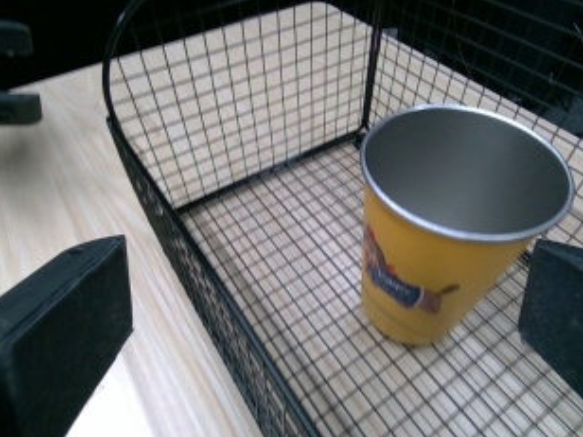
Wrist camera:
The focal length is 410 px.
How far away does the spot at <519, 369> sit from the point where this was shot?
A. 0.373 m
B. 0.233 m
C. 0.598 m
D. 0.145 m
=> B
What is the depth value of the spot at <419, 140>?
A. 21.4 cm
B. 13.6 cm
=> A
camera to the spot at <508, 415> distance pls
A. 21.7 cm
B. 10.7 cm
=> A
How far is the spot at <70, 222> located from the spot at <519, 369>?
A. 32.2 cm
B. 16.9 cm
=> A
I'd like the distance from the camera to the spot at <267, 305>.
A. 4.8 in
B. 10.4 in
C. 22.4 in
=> B
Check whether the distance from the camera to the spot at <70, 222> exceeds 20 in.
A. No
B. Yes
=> A
